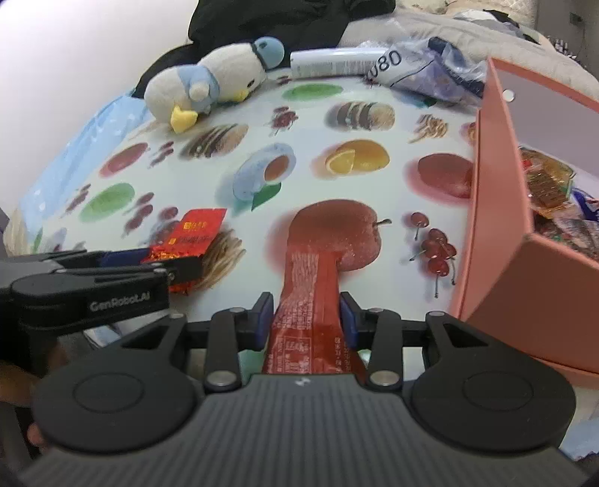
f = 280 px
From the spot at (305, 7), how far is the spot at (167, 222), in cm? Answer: Approximately 62.5 centimeters.
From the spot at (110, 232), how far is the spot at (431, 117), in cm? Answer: Approximately 46.1 centimeters.
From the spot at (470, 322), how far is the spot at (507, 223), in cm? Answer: Approximately 5.9 centimeters.
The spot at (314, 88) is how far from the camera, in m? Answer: Approximately 0.454 meters.
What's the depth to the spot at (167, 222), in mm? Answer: Approximately 277 millimeters.
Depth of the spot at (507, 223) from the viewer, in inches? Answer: Approximately 4.1 inches.
